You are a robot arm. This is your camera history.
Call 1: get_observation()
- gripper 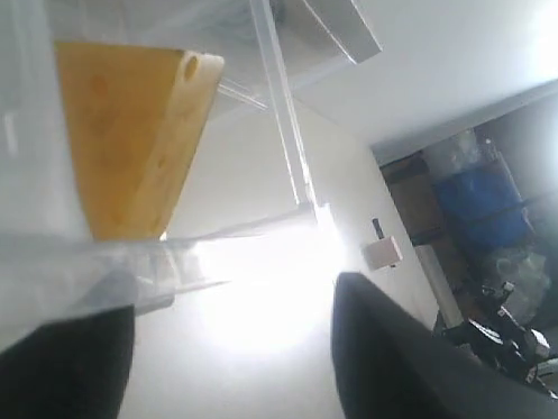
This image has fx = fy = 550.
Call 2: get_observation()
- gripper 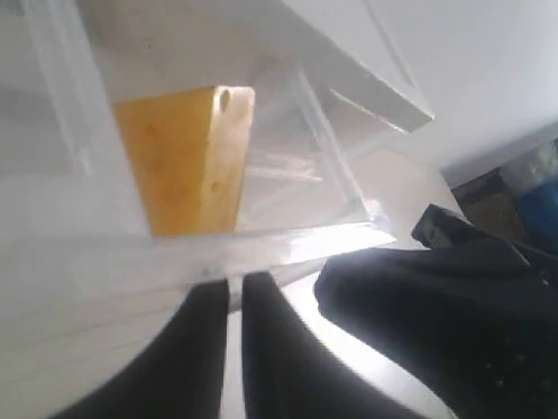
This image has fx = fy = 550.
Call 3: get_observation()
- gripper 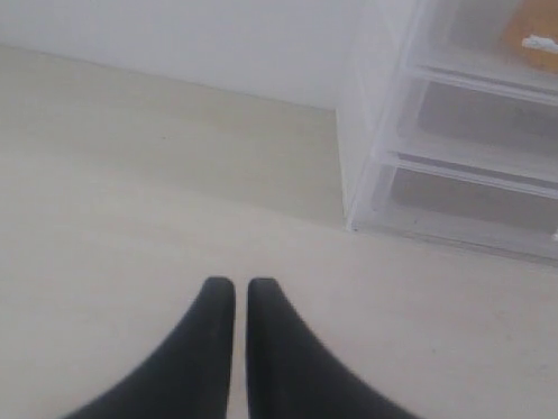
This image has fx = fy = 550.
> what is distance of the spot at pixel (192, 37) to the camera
24.8 inches.
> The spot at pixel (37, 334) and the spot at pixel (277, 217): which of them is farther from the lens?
The spot at pixel (277, 217).
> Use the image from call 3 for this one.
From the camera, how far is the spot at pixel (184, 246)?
16.2 inches.
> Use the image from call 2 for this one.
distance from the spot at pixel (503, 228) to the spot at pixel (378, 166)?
84.2 inches.
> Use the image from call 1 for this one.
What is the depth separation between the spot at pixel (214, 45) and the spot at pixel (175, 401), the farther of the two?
5.4 inches.
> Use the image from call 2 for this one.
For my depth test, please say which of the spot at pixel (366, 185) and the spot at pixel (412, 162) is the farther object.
The spot at pixel (412, 162).
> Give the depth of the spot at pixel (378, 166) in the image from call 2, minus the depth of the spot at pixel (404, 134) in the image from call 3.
34.1 inches.
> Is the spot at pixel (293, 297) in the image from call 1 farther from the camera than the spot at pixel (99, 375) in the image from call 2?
Yes.
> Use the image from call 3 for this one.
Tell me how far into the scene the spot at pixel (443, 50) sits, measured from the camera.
15.4 inches.
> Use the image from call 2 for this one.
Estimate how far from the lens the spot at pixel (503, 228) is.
124.7 inches.
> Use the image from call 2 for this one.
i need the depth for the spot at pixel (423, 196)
63.0 inches.
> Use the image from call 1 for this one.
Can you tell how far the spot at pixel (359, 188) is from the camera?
61.3 inches.
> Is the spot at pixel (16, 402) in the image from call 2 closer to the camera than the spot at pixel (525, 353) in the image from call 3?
Yes.
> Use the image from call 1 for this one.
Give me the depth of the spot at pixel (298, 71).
14.6 inches.
